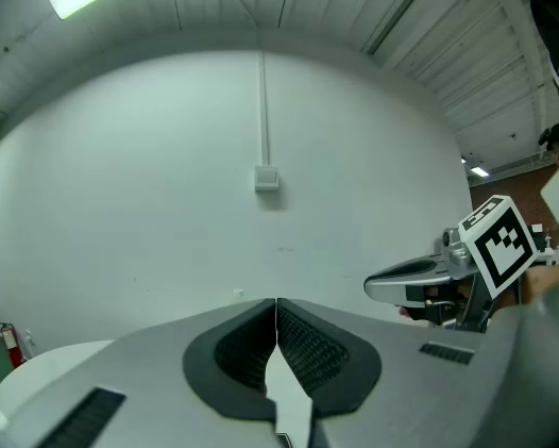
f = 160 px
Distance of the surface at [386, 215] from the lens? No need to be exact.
0.73m
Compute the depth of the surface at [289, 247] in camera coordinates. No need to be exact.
0.62m
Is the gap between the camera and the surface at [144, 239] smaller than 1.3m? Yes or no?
yes
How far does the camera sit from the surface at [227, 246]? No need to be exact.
0.57m
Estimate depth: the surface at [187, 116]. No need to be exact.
0.58m
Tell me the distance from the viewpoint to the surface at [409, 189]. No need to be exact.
0.78m
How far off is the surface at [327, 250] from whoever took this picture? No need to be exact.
0.65m
